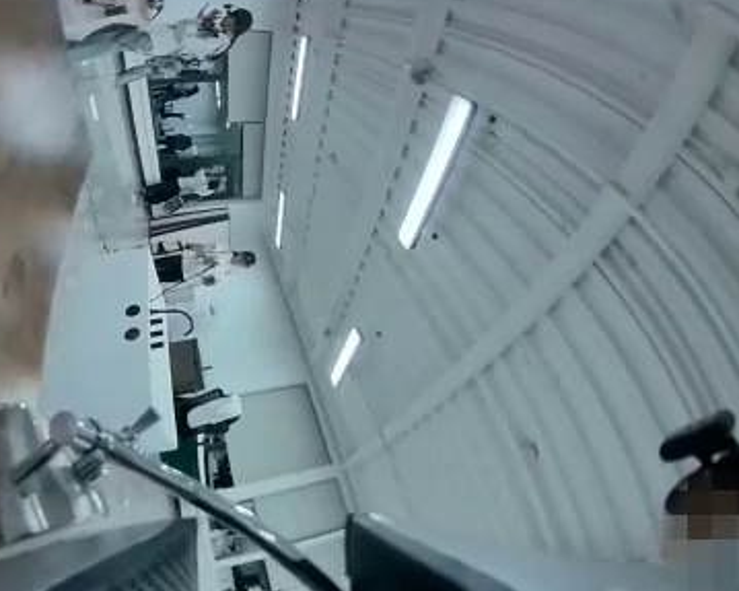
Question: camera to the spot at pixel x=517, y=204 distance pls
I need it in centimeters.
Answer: It's 193.7 cm away.

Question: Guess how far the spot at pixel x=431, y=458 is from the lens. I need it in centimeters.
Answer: Approximately 272.8 cm.

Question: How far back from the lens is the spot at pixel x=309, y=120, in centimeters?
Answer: About 389.1 cm.

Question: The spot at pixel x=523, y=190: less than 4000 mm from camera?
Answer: Yes.

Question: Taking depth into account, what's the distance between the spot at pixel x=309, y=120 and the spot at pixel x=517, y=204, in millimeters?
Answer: About 3031 mm.

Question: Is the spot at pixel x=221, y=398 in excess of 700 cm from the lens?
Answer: No.

